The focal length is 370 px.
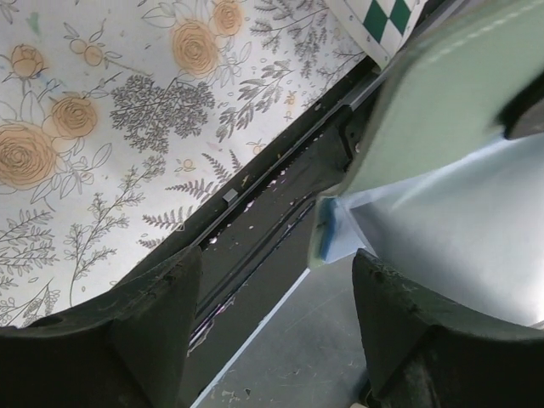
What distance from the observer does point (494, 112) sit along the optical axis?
92 mm

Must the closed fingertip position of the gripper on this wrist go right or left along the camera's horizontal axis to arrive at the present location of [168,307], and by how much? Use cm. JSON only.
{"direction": "left", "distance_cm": 3.1}

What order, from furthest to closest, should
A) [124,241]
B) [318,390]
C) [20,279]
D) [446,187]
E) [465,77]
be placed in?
[318,390] → [124,241] → [20,279] → [446,187] → [465,77]

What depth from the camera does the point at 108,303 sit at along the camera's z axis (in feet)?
0.28

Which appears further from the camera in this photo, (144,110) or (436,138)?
(144,110)

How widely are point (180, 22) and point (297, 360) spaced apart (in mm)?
391

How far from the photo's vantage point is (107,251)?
0.28 metres

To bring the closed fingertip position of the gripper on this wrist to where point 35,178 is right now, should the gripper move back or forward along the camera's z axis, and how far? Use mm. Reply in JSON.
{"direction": "forward", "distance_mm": 89}

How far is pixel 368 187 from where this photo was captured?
0.323ft

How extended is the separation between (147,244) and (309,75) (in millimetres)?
230

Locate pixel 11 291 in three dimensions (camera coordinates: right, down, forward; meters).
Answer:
(-0.172, 0.058, 0.242)

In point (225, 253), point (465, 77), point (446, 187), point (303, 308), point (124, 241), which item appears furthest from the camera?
point (303, 308)

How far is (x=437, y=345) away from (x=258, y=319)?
34.1 cm

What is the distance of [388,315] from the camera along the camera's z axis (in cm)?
9.8

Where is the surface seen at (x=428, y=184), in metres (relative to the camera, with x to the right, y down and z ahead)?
(0.051, -0.006, 0.117)

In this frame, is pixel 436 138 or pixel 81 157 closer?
pixel 436 138

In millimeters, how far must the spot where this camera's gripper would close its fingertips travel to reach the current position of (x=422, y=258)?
57

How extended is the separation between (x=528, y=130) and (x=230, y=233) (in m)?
0.28

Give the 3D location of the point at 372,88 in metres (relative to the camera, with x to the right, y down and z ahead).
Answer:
(0.123, -0.140, 0.442)

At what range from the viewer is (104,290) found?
281 mm

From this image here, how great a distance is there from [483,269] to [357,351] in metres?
0.47

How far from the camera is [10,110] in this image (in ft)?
0.73

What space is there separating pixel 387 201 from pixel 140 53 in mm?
225

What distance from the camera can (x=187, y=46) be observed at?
0.29m

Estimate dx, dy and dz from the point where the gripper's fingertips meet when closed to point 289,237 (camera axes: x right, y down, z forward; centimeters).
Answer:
(1.8, 1.6, 24.9)

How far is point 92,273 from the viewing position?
0.897ft

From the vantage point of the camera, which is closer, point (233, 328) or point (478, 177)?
point (478, 177)
